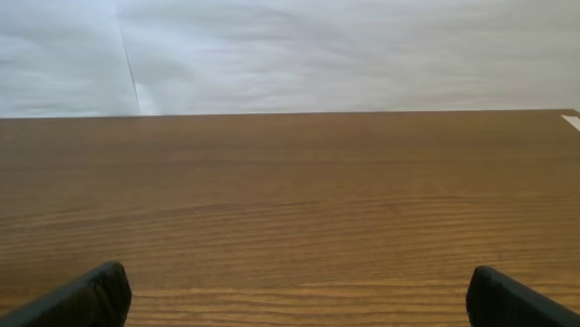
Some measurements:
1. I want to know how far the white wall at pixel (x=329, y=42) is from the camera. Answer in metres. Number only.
0.573
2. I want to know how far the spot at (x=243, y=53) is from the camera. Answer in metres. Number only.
0.578
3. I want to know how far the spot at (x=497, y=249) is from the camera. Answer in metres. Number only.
0.344
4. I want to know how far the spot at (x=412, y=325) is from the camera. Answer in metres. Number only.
0.275
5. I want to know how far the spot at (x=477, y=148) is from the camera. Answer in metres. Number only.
0.520
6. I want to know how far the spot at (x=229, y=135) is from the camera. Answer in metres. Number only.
0.563
